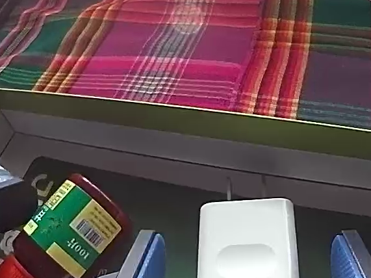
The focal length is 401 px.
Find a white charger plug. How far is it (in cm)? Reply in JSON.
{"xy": [248, 262], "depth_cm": 12.0}
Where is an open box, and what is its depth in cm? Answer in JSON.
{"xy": [248, 129], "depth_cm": 14.3}
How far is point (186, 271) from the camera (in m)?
0.141
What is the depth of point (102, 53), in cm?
23.3
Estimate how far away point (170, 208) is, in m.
0.158
